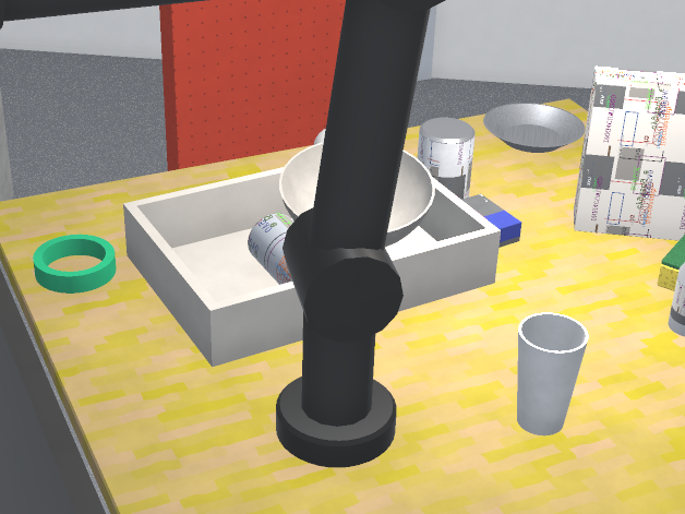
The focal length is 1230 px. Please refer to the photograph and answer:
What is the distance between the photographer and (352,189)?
3.541ft

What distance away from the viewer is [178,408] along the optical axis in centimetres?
128.7

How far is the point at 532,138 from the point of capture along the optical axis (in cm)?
185.3

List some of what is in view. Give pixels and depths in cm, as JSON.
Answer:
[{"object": "box", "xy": [647, 152], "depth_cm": 155.5}, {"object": "can", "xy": [447, 153], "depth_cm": 160.7}, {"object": "cup", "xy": [548, 370], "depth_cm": 121.4}]

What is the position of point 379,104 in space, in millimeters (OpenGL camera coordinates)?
(31, 129, -1039)

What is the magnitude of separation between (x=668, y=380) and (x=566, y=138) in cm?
58.5

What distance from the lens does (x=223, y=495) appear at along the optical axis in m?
1.177

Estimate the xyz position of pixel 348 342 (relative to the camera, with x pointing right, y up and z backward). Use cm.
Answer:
(0.6, -8.1, -116.4)

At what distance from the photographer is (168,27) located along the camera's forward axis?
9.413ft

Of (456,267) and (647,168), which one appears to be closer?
(456,267)

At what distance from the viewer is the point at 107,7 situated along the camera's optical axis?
98.4 centimetres

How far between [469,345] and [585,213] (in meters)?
0.317

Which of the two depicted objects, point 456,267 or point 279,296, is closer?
point 279,296

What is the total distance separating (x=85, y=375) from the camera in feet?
4.361

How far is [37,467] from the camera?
106.1 centimetres

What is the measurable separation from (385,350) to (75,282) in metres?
0.380

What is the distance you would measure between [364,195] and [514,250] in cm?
53.9
